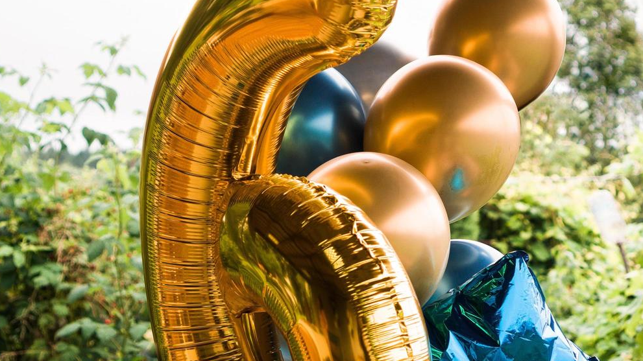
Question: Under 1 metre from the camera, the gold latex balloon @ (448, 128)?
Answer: nope

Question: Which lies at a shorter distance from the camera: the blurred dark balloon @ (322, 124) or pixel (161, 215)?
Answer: pixel (161, 215)

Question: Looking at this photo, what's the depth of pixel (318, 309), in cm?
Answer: 170.1 centimetres

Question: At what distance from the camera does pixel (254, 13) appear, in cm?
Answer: 177.1 centimetres

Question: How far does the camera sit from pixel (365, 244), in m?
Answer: 1.739 metres

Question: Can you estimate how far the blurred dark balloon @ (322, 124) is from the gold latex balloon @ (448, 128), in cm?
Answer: 23.9 centimetres

